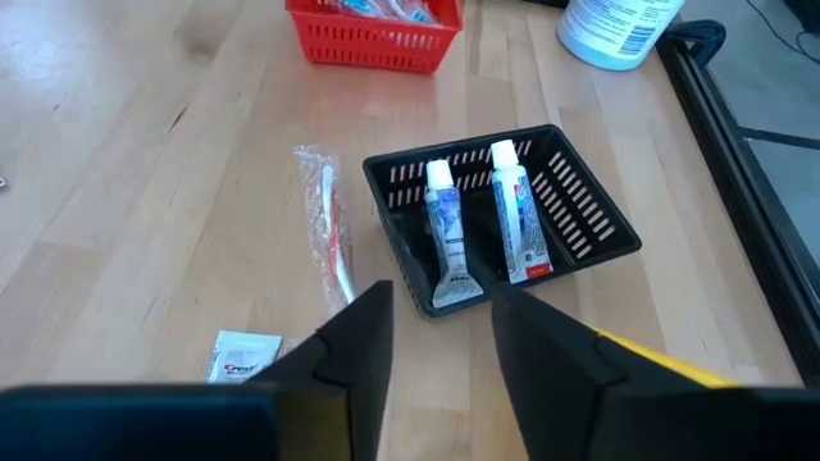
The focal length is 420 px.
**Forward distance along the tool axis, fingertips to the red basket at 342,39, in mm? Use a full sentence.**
Projected onto the approach axis, the distance from the fingertips to the red basket at 342,39 comes to 300 mm.

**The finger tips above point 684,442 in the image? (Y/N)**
Y.

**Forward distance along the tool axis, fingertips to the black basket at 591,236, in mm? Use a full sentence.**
Projected onto the approach axis, the distance from the fingertips to the black basket at 591,236 comes to 178 mm.

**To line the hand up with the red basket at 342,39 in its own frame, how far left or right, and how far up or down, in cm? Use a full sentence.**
The alignment correction needed for the red basket at 342,39 in the gripper's frame is 6.8 cm to the left and 8.3 cm up.

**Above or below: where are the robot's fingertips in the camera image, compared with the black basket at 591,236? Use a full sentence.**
The robot's fingertips appear below the black basket at 591,236 in the camera image.

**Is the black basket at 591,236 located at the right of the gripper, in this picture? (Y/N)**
Y

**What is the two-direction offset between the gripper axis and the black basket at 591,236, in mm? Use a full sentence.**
To line the gripper up with the black basket at 591,236 in its own frame, it should move 119 mm to the right and 53 mm down.

